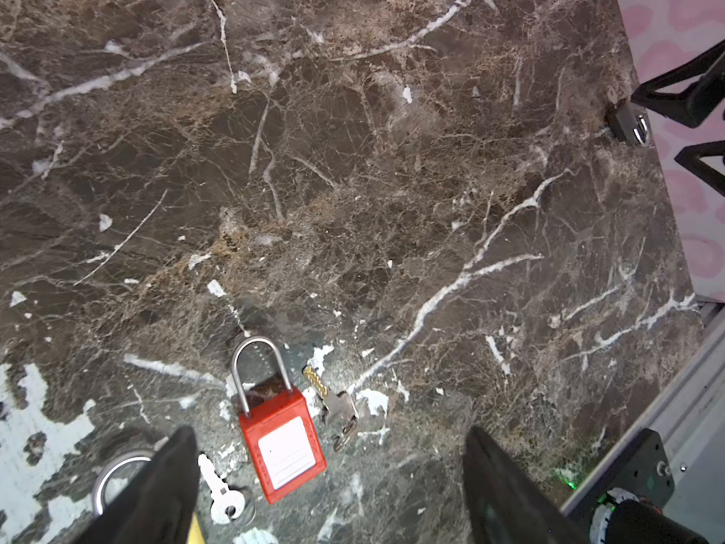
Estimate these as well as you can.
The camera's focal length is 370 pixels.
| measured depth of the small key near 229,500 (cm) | 22.0 |
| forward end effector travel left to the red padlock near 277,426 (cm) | 8.5 |
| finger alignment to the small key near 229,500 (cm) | left: 5.6, down: 14.2 |
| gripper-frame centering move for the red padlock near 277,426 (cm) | left: 2.7, down: 10.0 |
